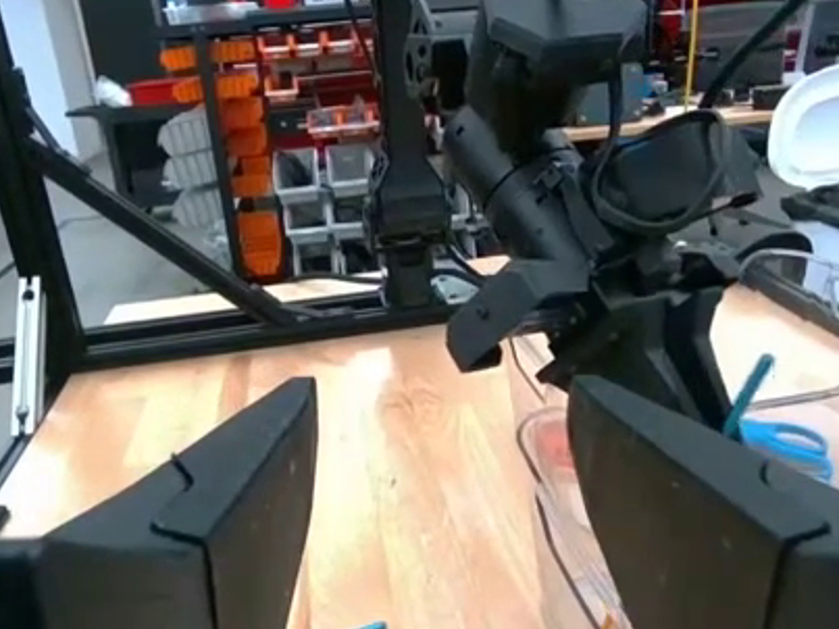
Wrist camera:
image from the wrist: is it up or down to get on the blue scissors at (781, 440)

down

how much left or right till im lined up with the blue scissors at (781, 440)

26.7 cm right

How far must the end effector move forward until its tips are level with the blue scissors at (781, 440)?

about 29.8 cm

